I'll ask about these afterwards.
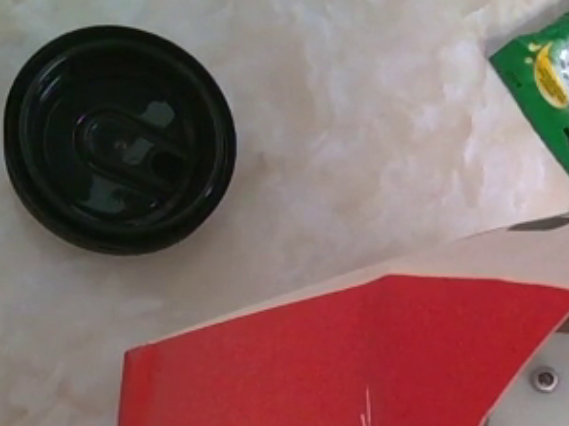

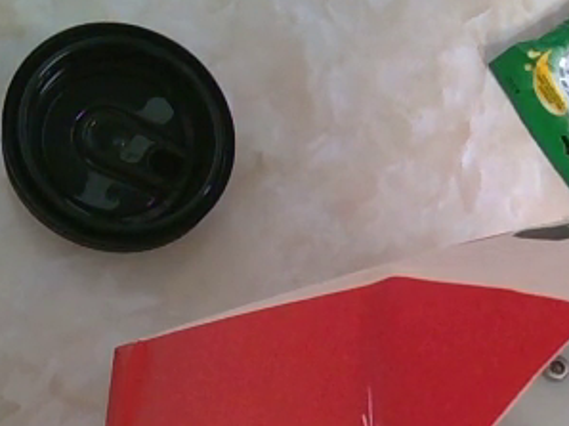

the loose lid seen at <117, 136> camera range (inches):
12.3
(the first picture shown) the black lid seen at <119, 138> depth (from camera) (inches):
12.3
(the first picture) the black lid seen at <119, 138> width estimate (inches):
3.5
